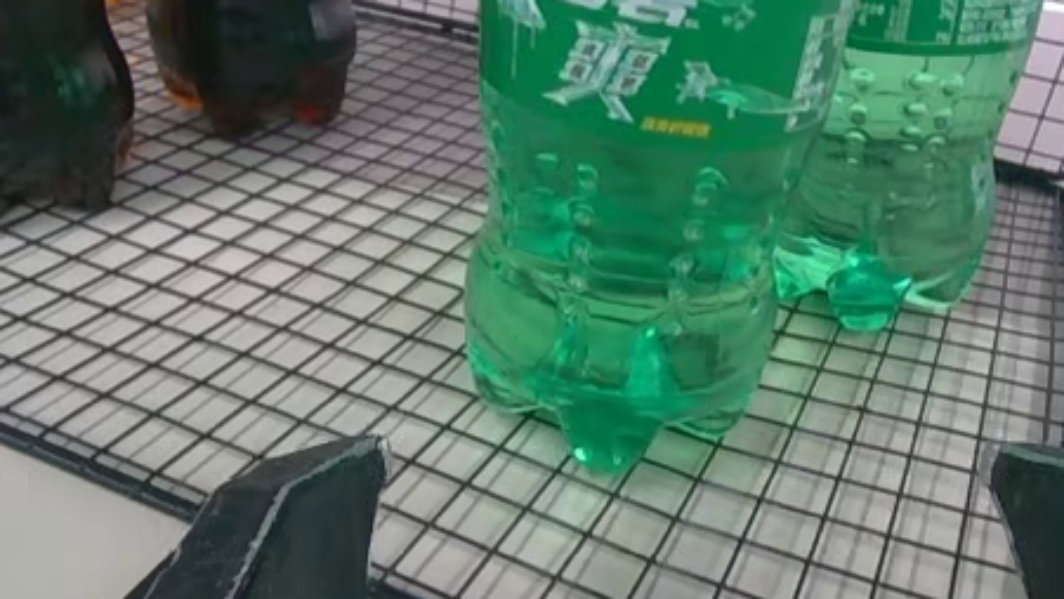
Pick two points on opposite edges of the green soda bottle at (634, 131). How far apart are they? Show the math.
Physical size ≈ 5.7 cm
Opposite edges: (482, 124), (810, 140)
Size in pixels = sqrt((810 - 482)^2 + (140 - 124)^2) = 328 px
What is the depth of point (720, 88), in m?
0.143
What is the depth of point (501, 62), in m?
0.154
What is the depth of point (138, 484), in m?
0.174
